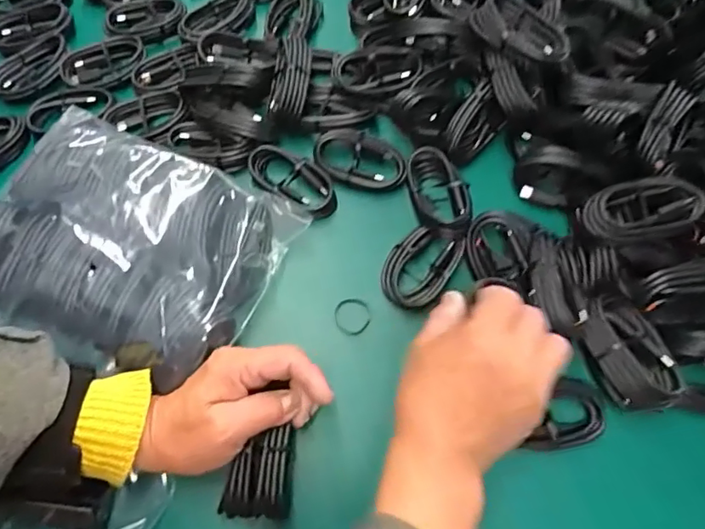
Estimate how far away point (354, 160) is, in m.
0.413
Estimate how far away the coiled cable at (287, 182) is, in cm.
42.0
